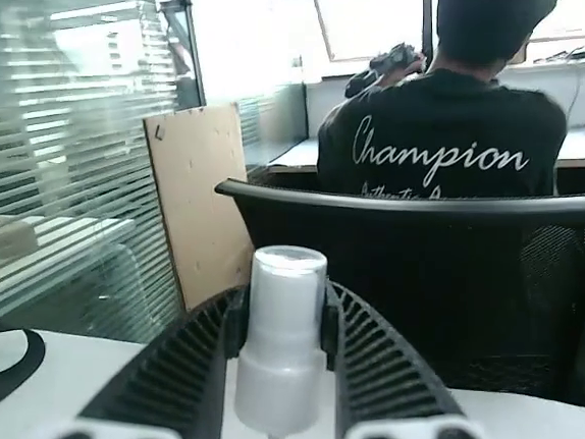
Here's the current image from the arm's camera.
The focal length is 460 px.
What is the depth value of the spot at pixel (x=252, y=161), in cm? 171.5 centimetres
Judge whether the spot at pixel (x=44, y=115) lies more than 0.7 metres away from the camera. yes
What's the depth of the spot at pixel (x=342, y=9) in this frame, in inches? 84.9 inches
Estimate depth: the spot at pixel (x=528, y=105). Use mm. 701 millimetres
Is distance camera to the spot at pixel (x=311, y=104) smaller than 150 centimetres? no
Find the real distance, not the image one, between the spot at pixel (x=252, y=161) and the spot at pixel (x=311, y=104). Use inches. 25.1 inches
